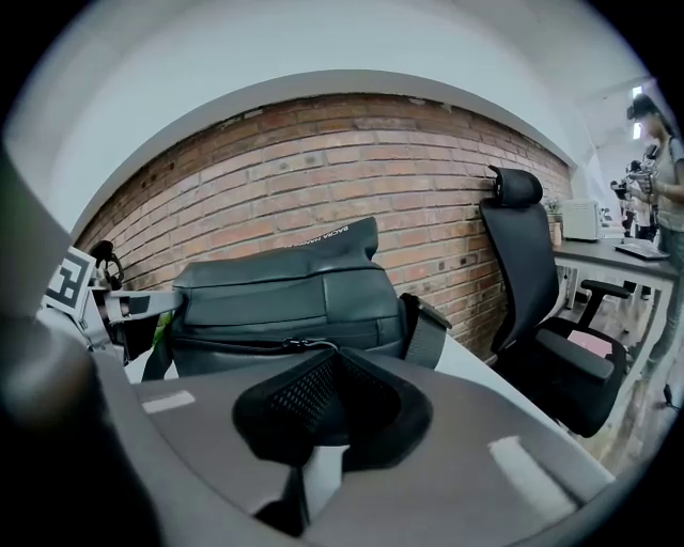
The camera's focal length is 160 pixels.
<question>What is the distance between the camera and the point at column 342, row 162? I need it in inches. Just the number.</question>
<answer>17.2</answer>
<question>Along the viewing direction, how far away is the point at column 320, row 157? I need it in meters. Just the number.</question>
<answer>0.429</answer>
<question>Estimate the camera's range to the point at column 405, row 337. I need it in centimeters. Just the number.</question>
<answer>11.0</answer>
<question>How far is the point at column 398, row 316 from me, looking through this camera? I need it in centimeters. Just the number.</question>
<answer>11.2</answer>
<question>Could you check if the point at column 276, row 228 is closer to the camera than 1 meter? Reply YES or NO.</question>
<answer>YES.</answer>
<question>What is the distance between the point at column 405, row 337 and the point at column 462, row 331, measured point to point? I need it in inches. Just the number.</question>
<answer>28.1</answer>
